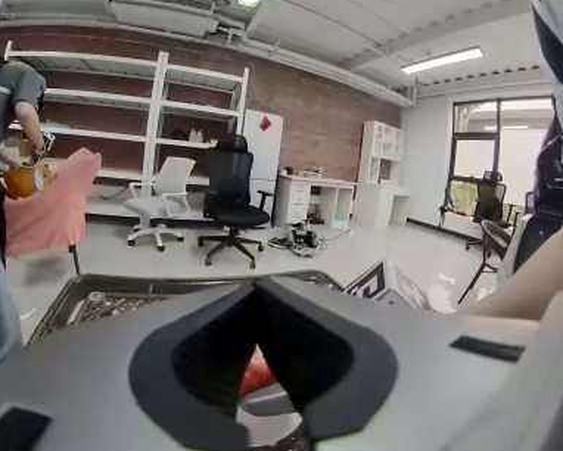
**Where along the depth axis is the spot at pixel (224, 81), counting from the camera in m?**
From the lens, the spot at pixel (224, 81) is about 2.10 meters away.

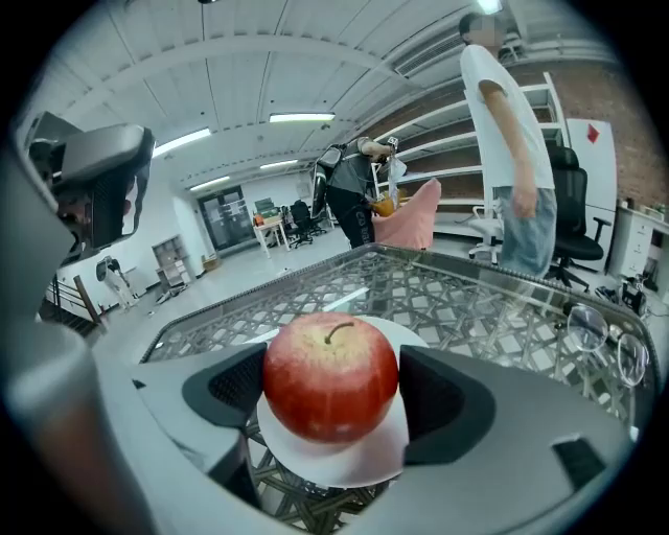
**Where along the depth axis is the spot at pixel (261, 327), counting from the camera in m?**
From the lens, the spot at pixel (261, 327) is about 0.22 meters away.

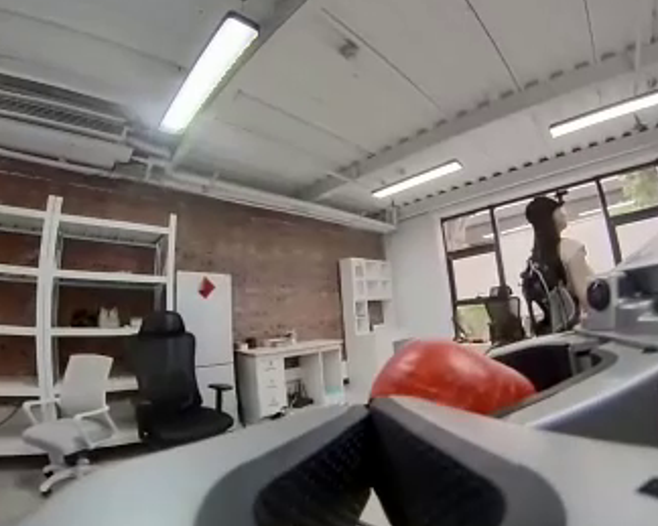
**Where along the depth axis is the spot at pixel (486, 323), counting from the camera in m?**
From the lens, the spot at pixel (486, 323) is about 3.81 meters away.

